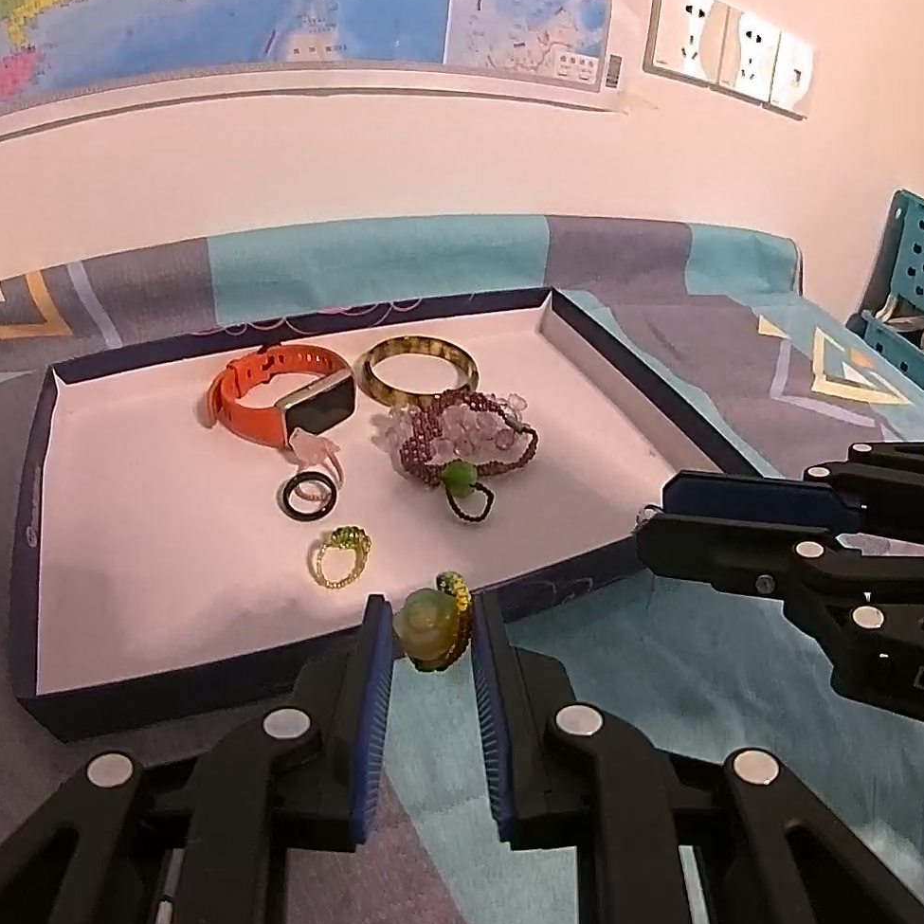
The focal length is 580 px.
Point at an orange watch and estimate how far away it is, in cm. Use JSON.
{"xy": [319, 405], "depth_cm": 25.9}
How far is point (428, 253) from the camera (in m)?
0.40
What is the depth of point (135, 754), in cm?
15.1
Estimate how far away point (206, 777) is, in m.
0.07
